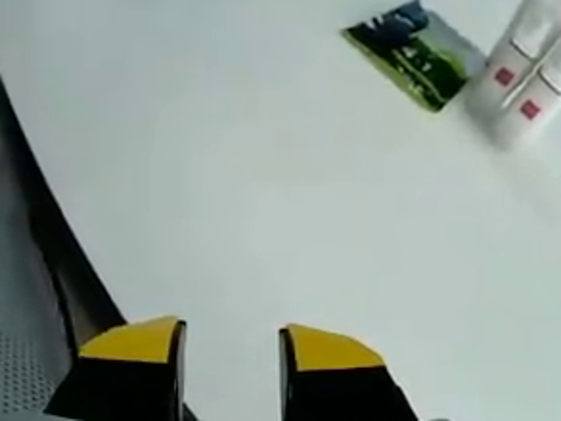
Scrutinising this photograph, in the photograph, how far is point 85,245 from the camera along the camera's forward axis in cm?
20.4

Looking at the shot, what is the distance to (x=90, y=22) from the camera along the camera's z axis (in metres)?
0.278

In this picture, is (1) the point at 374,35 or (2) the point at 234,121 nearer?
(2) the point at 234,121

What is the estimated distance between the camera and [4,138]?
0.234 meters

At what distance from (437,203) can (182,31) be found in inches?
9.36

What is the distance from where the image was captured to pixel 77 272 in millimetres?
204

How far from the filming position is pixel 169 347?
0.096m

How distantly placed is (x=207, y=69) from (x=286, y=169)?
0.099 meters

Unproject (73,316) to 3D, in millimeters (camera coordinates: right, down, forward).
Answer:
(-108, 62, 194)

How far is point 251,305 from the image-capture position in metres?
0.216

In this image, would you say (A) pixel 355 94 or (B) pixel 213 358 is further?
(A) pixel 355 94

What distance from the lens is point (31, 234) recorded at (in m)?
0.211

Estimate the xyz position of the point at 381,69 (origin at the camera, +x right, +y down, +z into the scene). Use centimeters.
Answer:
(9.1, -11.8, 33.0)

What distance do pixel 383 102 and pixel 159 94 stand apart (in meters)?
0.175

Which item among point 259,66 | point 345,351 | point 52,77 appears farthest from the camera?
point 259,66

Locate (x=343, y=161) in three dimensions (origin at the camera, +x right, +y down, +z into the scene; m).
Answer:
(0.044, -0.033, 0.275)

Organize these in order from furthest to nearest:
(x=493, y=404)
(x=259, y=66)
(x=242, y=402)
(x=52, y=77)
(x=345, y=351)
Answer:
(x=259, y=66) > (x=52, y=77) > (x=493, y=404) > (x=242, y=402) > (x=345, y=351)

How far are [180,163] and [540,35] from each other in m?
0.294

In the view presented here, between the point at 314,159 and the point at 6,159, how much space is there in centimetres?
21.1

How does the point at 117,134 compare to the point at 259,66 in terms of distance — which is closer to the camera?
the point at 117,134

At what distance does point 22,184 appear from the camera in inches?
8.86

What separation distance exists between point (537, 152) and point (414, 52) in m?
0.159

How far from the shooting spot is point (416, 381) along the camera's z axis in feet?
0.715
